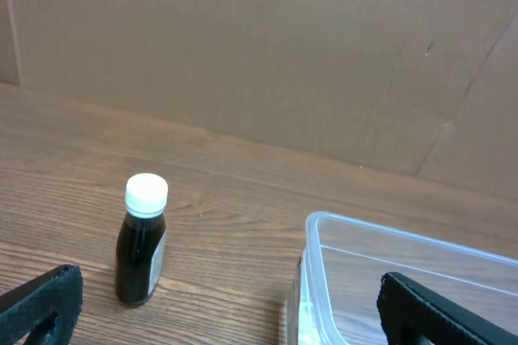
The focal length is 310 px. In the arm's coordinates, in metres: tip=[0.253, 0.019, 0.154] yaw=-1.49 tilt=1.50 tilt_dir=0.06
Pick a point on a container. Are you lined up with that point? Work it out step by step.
Container: at (322, 320)
Going straight down, the gripper lands: below the picture
Gap right in the picture ≈ 0.073 m
Gap up in the picture ≈ 0.047 m
Picture right, in the arm's axes = (cos(yaw), sin(yaw)) = (cos(-1.49), sin(-1.49)) = (0.081, -0.997)
Picture up, in the arm's axes = (-sin(yaw), cos(yaw)) = (0.997, 0.081)
Move = gap right * picture right + gap up * picture up = 0.073 * (0.081, -0.997) + 0.047 * (0.997, 0.081) = (0.053, -0.069) m
Goal = tip + move = (0.253, 0.019) + (0.053, -0.069) = (0.306, -0.050) m
Distance to move = sqrt(0.053^2 + (-0.069)^2) = 0.087 m
Lined up (within 0.02 m)? 0.087 >= 0.02, so no
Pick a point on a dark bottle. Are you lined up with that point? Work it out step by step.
Dark bottle: at (139, 250)
Going straight down, the gripper lands: below the picture
Gap right in the picture ≈ -0.045 m
Gap up in the picture ≈ 0.105 m
Picture right, in the arm's axes = (cos(yaw), sin(yaw)) = (cos(-1.49), sin(-1.49)) = (0.081, -0.997)
Picture up, in the arm's axes = (-sin(yaw), cos(yaw)) = (0.997, 0.081)
Move = gap right * picture right + gap up * picture up = -0.045 * (0.081, -0.997) + 0.105 * (0.997, 0.081) = (0.101, 0.053) m
Goal = tip + move = (0.253, 0.019) + (0.101, 0.053) = (0.354, 0.072) m
Distance to move = sqrt(0.101^2 + 0.053^2) = 0.114 m
Lined up (within 0.02 m)? 0.114 >= 0.02, so no
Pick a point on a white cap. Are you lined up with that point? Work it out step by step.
White cap: at (146, 185)
Going straight down, the gripper lands: below the picture
Gap right in the picture ≈ -0.048 m
Gap up in the picture ≈ 0.123 m
Picture right, in the arm's axes = (cos(yaw), sin(yaw)) = (cos(-1.49), sin(-1.49)) = (0.081, -0.997)
Picture up, in the arm's axes = (-sin(yaw), cos(yaw)) = (0.997, 0.081)
Move = gap right * picture right + gap up * picture up = -0.048 * (0.081, -0.997) + 0.123 * (0.997, 0.081) = (0.119, 0.058) m
Goal = tip + move = (0.253, 0.019) + (0.119, 0.058) = (0.372, 0.077) m
Distance to move = sqrt(0.119^2 + 0.058^2) = 0.132 m
Lined up (within 0.02 m)? 0.132 >= 0.02, so no
